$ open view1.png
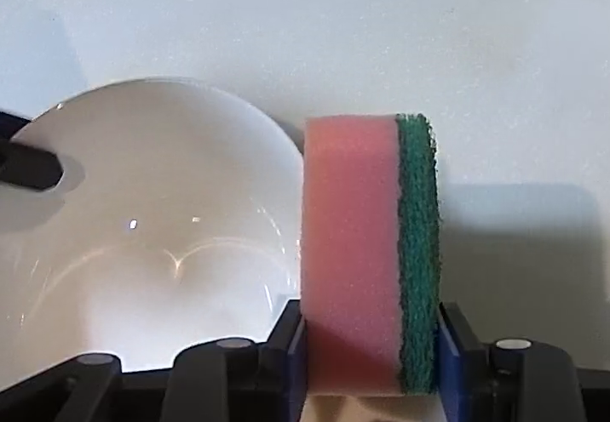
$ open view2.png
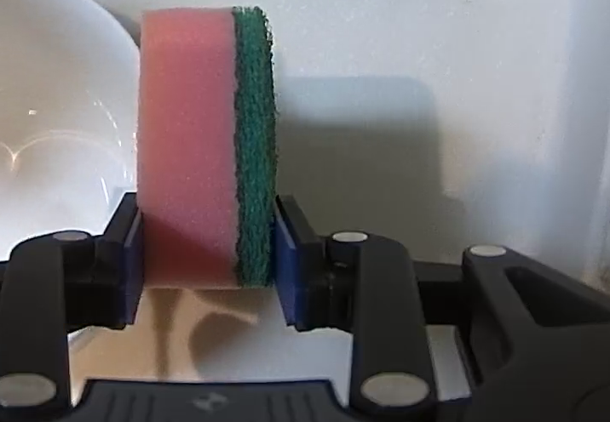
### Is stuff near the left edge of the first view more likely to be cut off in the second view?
Yes

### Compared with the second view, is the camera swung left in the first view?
Yes

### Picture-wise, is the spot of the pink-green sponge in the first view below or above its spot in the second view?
Below

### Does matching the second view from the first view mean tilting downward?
Yes

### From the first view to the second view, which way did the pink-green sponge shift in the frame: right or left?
Left

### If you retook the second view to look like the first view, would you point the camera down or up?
Up

